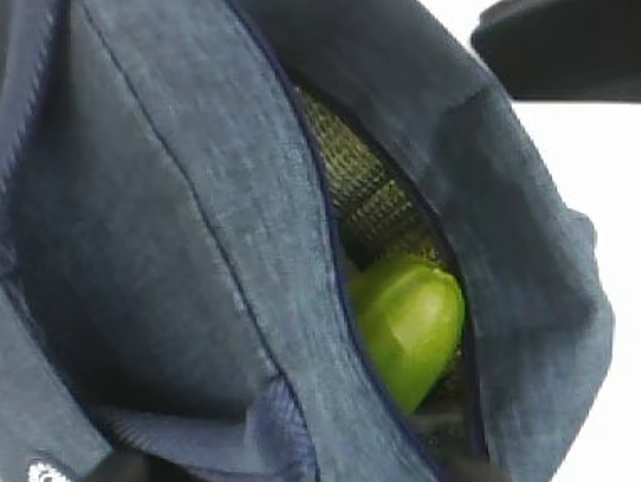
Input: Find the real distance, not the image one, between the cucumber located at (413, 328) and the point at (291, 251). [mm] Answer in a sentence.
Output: In the real scene, the cucumber located at (413, 328) and the point at (291, 251) are separated by 67 millimetres, point to point.
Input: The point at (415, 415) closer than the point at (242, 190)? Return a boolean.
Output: false
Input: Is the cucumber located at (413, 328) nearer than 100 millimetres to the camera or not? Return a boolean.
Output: false
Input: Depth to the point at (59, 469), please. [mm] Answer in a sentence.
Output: Along the camera's viewing axis, the point at (59, 469) is 215 millimetres out.
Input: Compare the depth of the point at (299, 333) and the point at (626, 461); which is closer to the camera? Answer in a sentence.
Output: Of the point at (299, 333) and the point at (626, 461), the one in front from the camera's view is the point at (299, 333).
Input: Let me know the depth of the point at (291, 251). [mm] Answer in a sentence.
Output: Looking through the camera, the point at (291, 251) is about 160 millimetres away.
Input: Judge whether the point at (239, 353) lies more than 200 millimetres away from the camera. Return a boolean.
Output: false
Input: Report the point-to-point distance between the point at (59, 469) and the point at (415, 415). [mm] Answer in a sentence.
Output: The vector from the point at (59, 469) to the point at (415, 415) has a length of 96 millimetres.
